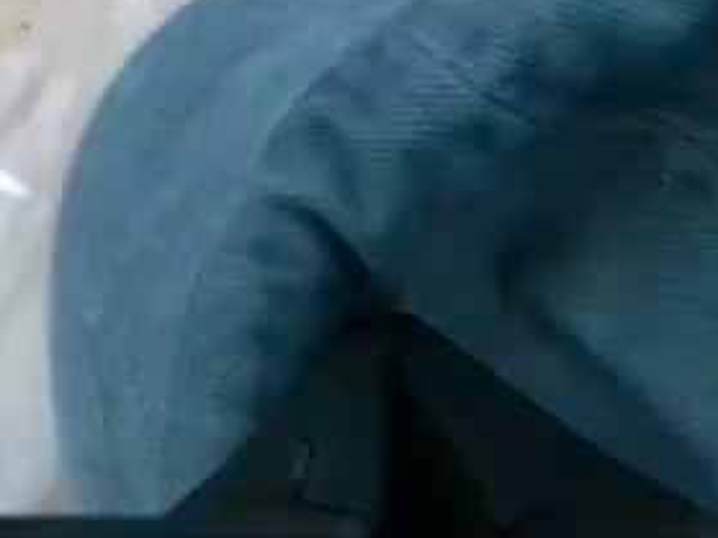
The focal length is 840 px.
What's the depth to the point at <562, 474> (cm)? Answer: 6.7 cm
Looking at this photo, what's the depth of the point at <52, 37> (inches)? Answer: 6.1 in
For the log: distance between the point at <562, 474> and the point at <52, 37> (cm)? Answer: 13.2 cm
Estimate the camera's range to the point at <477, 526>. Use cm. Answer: 6.6 cm
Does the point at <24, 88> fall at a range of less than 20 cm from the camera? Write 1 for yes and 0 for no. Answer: 1
